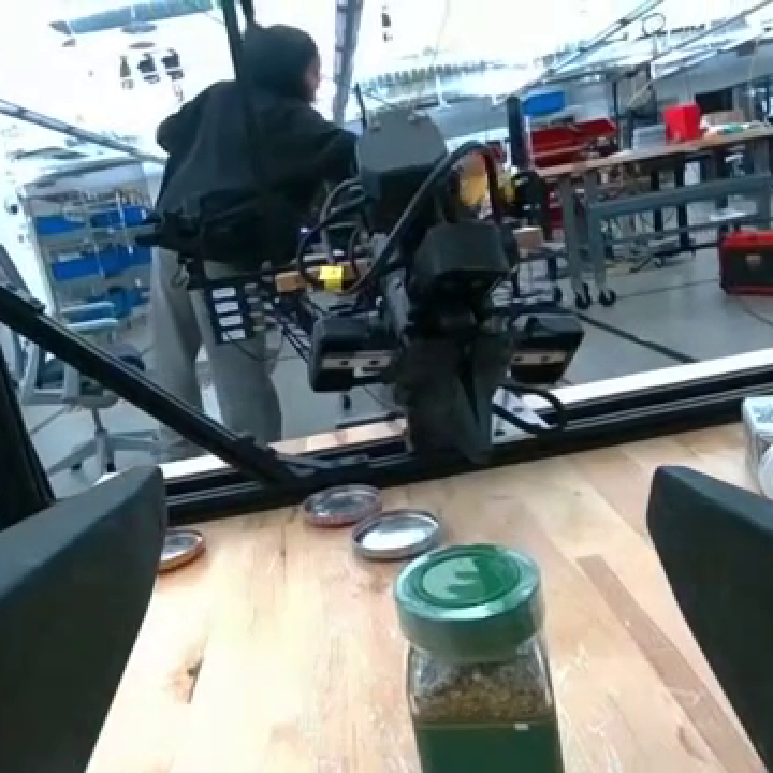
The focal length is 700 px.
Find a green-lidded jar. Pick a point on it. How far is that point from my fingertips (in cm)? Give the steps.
Where the fingertips would meet: pixel (411, 502), depth ~ 10.9 cm
Green-lidded jar: pixel (469, 602), depth ~ 20.0 cm
Forward = object depth - fingertip depth = 20.0 - 10.9 = 9.1 cm
Right of the fingertips ~ 2.5 cm
Down from the fingertips ~ 4.4 cm
Straight-line distance = sqrt(forward**2 + right**2 + down**2) = sqrt(9.1**2 + 2.5**2 + 4.4**2) = 10.4 cm
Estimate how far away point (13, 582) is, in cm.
6.9
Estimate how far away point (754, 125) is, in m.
4.079
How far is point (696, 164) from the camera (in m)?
4.304
